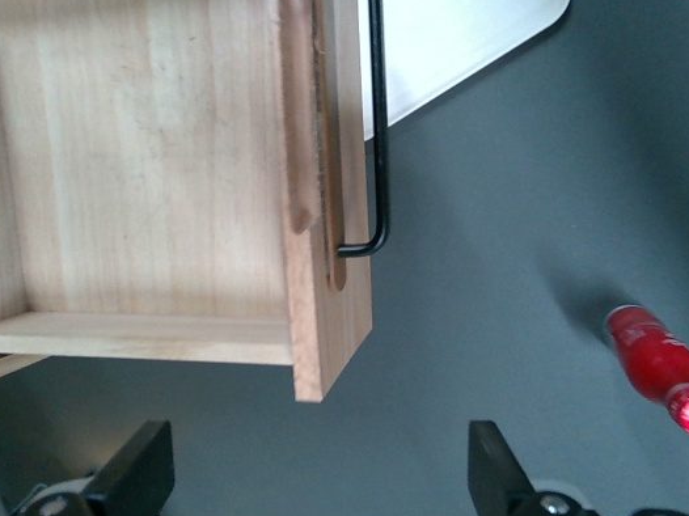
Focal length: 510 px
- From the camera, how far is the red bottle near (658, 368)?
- approx. 15.1 inches
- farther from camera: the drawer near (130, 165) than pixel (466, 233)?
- no
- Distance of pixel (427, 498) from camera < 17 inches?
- no
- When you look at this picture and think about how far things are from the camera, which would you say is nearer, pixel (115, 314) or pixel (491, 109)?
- pixel (115, 314)
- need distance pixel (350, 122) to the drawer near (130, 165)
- approx. 7.3 inches
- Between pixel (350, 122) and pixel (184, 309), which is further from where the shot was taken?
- pixel (184, 309)
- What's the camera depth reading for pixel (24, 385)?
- approx. 29.4 inches
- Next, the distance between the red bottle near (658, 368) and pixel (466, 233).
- approx. 8.5 inches
